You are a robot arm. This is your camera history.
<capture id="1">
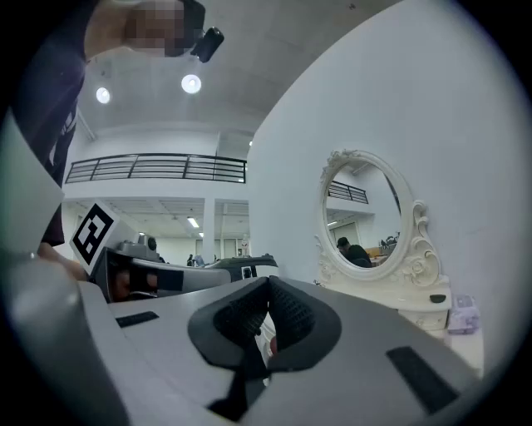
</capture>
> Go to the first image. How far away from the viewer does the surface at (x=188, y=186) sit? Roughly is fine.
2.5 meters.
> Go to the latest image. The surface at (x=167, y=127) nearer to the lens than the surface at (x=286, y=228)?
No.
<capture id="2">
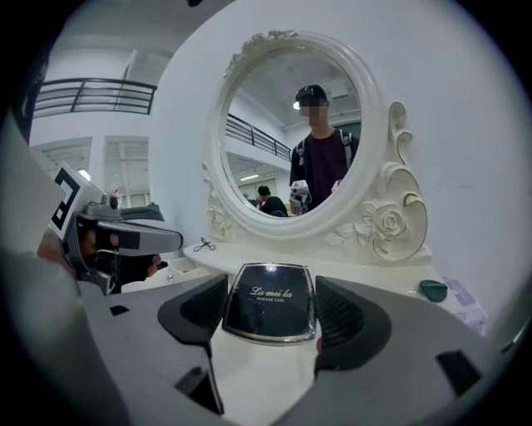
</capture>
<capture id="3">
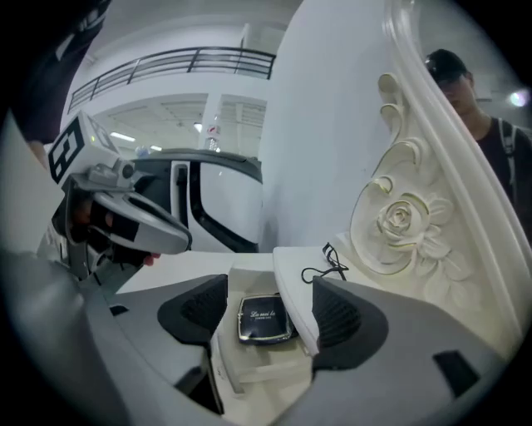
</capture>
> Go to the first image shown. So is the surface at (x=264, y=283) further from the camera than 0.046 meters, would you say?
Yes.
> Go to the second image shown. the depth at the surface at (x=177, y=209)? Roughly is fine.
0.8 meters.
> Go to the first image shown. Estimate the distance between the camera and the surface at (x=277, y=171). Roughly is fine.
1.5 meters.
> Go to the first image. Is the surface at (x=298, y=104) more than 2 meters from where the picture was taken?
No.
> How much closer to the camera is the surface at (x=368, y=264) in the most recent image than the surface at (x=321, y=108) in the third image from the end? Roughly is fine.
0.6 meters.
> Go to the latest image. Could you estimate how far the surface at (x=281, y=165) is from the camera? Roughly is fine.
0.7 meters.
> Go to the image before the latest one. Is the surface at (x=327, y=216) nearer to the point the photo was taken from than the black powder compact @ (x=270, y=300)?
No.
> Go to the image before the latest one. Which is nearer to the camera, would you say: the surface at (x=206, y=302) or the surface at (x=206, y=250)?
The surface at (x=206, y=302).
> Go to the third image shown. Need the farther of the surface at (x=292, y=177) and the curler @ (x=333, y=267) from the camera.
The surface at (x=292, y=177).
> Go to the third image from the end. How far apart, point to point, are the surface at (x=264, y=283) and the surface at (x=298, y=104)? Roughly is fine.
1.5 meters.
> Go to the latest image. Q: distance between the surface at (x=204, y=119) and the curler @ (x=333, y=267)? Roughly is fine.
2.4 meters.
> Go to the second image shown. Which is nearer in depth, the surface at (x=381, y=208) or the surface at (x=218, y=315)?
The surface at (x=218, y=315).
